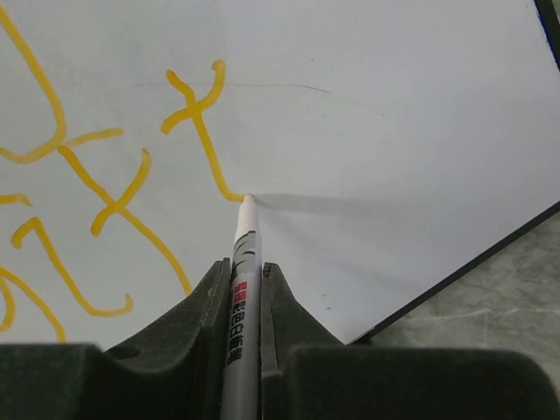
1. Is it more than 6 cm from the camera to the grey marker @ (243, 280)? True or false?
True.
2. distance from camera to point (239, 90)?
17.3 cm.
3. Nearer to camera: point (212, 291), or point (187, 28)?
Point (212, 291).
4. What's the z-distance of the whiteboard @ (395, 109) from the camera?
18.3 cm.
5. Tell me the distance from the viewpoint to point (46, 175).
17.9 cm.
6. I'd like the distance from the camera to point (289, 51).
16.9 cm.
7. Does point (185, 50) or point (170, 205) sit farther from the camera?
Point (170, 205).
